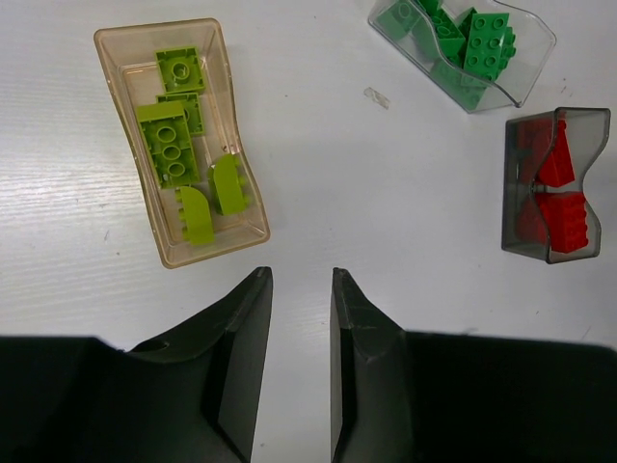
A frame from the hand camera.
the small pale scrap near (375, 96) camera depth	14.6 inches
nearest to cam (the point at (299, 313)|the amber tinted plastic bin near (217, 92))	The amber tinted plastic bin near (217, 92)
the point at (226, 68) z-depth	10.5 inches
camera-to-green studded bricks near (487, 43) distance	13.9 inches
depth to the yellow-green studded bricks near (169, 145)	10.8 inches
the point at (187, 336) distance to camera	3.2 inches
